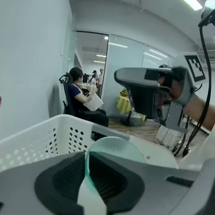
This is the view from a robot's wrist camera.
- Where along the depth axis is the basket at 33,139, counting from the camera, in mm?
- approx. 122 millimeters
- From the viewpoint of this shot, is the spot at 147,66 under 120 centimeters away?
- no
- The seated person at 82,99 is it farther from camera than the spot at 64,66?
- no
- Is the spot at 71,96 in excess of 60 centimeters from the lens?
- yes
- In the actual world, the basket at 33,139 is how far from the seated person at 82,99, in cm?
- approx. 106.1 centimeters
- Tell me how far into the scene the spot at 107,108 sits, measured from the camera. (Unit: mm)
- approx. 2723 millimeters
